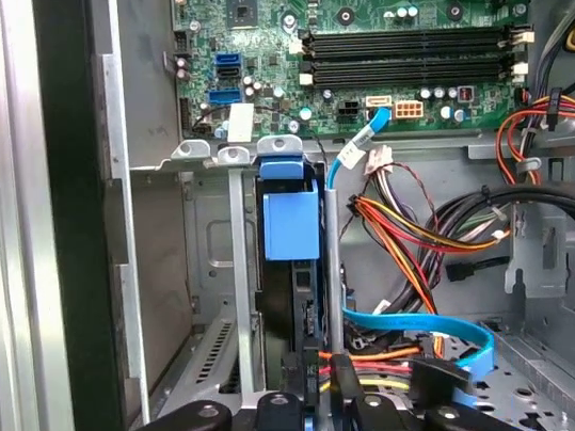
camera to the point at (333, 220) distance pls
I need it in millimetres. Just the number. 174
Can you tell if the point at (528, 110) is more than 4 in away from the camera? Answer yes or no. yes
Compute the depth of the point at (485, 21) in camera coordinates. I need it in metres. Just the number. 0.288
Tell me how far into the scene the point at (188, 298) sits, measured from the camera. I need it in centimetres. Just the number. 31.4
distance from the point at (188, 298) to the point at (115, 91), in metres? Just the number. 0.194
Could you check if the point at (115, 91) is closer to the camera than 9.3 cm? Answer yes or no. no
